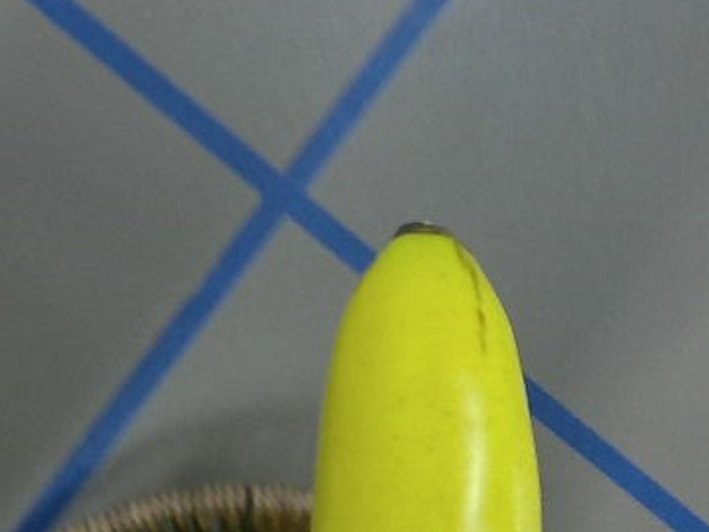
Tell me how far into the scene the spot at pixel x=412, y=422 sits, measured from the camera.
0.152 metres
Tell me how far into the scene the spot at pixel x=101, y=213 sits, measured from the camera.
0.333 metres
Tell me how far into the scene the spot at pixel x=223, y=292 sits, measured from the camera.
0.337 metres
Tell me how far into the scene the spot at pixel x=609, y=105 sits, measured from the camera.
0.359 metres
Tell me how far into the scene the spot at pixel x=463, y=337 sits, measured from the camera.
0.163 metres
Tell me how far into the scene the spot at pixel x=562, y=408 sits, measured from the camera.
0.351 metres
